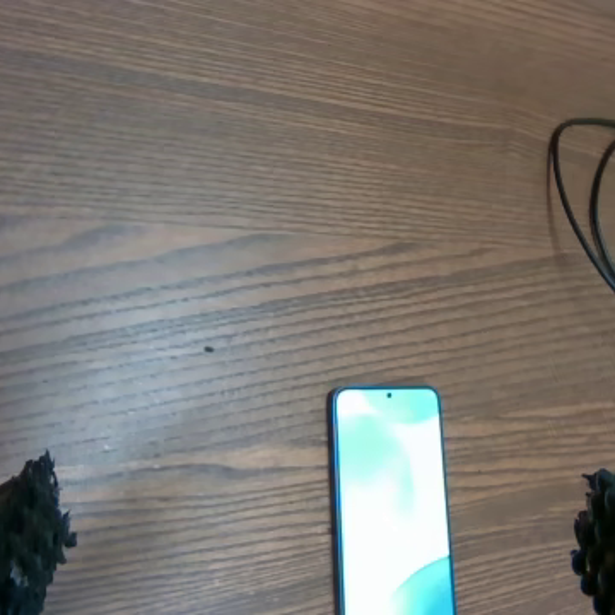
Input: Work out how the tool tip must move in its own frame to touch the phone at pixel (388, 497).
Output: Right: 3.4 centimetres / down: 16.4 centimetres / forward: 16.7 centimetres.
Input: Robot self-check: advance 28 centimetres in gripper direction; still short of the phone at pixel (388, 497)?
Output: Nope.
